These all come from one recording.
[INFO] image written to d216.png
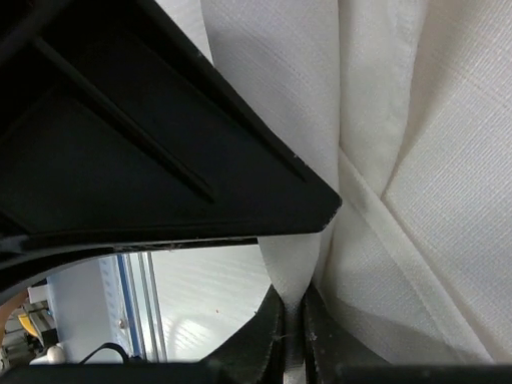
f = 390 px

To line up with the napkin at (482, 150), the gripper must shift right.
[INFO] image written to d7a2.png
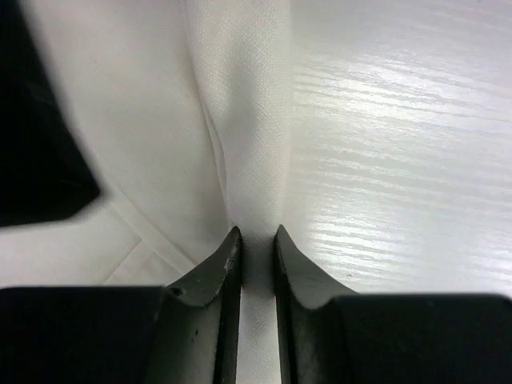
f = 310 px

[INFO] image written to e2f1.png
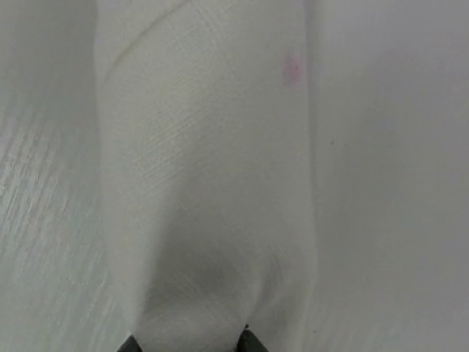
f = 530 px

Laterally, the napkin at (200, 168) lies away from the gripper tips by 0.003 m to the right.
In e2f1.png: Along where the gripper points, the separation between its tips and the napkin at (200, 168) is 0.017 m.
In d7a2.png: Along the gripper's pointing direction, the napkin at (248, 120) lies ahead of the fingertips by 0.029 m.
